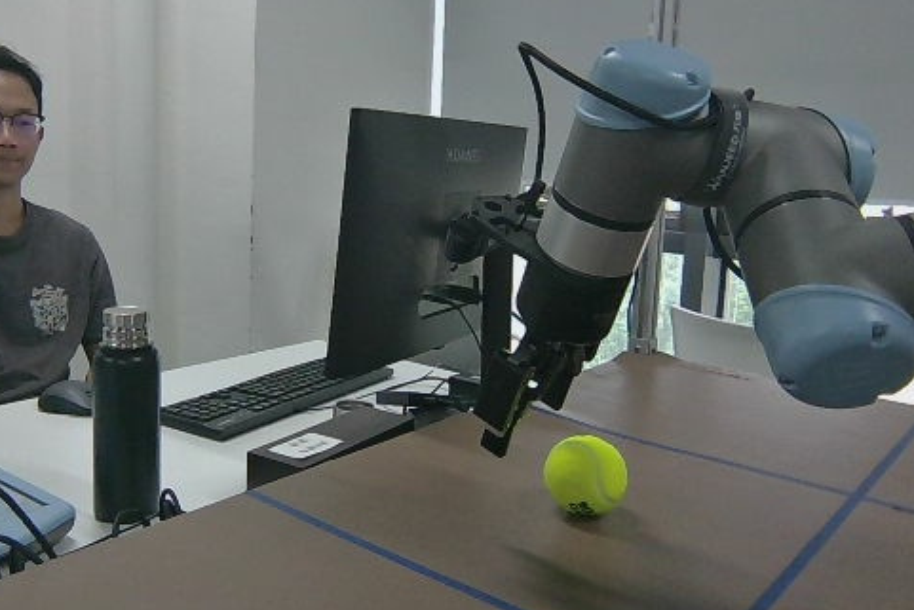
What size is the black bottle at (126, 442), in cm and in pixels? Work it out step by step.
Real span ≈ 22.6 cm
Edge pixels: (126, 306), (126, 521)
Span in pixels = 521 - 306 = 215 px
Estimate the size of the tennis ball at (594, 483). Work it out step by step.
Real span ≈ 6.8 cm
Edge pixels: (556, 445), (616, 505)
Span in pixels = √((616 - 556)² + (505 - 445)²) = 85 px
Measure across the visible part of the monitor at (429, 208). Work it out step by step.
Real span ≈ 31.5 cm
Edge pixels: (415, 357), (439, 118)
Span in pixels = √((439 - 415)² + (357 - 118)²) = 240 px
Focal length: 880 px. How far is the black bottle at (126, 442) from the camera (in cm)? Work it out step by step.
Depth = focal length · real span / span in pixels = 880 · 22.6 / 215 = 92.5 cm
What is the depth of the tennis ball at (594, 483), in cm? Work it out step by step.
Depth = focal length · real span / span in pixels = 880 · 6.8 / 85 = 70.4 cm
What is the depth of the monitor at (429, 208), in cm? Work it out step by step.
Depth = focal length · real span / span in pixels = 880 · 31.5 / 240 = 115.5 cm
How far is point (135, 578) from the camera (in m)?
0.620
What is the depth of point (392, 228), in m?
1.078
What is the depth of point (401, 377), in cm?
147.0
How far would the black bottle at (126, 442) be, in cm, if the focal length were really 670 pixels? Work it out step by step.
Depth = focal length · real span / span in pixels = 670 · 22.6 / 215 = 70.4 cm
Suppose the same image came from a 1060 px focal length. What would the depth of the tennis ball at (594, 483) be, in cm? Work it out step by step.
Depth = focal length · real span / span in pixels = 1060 · 6.8 / 85 = 84.8 cm
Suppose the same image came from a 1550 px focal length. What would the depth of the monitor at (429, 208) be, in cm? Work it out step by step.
Depth = focal length · real span / span in pixels = 1550 · 31.5 / 240 = 203.4 cm
